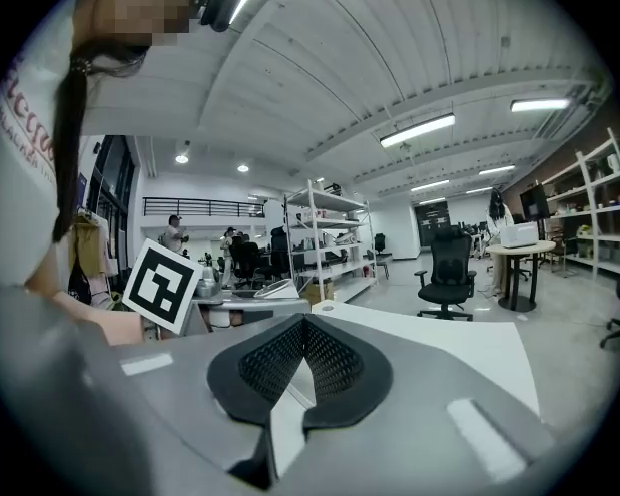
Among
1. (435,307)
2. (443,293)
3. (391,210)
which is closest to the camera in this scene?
(443,293)

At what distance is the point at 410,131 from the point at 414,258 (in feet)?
14.913

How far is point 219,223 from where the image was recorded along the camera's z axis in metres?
5.897

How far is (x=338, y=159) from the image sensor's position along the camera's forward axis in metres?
2.669

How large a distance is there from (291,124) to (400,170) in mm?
2506

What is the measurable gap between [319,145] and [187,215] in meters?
5.818

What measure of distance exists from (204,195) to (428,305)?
7625 mm

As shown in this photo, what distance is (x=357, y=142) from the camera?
2138 mm

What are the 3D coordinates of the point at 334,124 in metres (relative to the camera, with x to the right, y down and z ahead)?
(0.329, -1.681, 1.710)

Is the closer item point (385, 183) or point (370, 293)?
point (370, 293)

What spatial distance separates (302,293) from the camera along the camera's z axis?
196.5cm

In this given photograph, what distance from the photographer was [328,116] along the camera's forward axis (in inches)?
61.09

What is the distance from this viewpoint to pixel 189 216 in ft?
16.701

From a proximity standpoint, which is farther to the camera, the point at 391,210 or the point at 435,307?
the point at 391,210

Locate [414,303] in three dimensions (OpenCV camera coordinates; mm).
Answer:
(1422, 758, 1771)

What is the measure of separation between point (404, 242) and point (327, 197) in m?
4.349

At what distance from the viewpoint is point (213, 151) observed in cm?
398.6

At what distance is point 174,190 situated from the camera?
14.989 ft

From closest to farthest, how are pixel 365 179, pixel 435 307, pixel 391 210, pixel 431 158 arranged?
1. pixel 435 307
2. pixel 431 158
3. pixel 365 179
4. pixel 391 210

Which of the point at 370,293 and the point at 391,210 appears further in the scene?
the point at 391,210

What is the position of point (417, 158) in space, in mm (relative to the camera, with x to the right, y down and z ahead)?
(2211, -1831, 2460)

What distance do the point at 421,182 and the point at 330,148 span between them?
355.0cm

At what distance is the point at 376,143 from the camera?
215.4 cm
